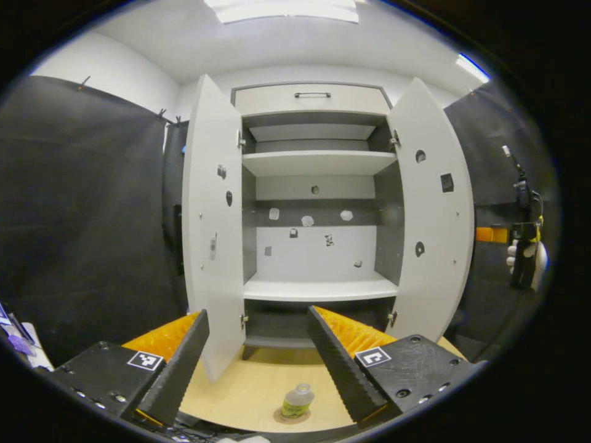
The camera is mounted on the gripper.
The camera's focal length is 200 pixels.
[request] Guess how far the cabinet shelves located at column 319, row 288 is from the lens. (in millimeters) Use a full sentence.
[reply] The cabinet shelves located at column 319, row 288 appears at a camera distance of 567 millimeters.
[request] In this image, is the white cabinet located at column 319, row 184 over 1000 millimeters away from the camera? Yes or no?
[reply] No
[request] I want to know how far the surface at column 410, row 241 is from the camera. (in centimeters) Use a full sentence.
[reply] In camera coordinates, the surface at column 410, row 241 has a depth of 44.2 centimeters.
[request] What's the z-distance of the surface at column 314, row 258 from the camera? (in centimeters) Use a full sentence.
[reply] From the viewpoint of this photo, the surface at column 314, row 258 is 74.7 centimeters away.
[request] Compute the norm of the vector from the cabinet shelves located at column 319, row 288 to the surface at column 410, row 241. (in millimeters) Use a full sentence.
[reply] distance from the cabinet shelves located at column 319, row 288 to the surface at column 410, row 241 is roughly 308 millimeters
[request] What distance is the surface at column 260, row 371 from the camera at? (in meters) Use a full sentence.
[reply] The surface at column 260, row 371 has a depth from the camera of 0.463 meters.
